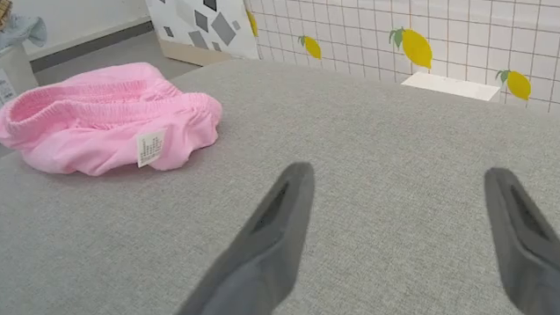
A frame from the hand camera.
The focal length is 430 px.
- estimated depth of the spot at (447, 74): 97.9 cm
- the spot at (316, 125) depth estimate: 42.8 cm
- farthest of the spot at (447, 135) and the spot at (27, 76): the spot at (27, 76)
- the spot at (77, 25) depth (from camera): 201.5 cm
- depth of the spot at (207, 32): 156.4 cm
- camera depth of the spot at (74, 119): 45.1 cm
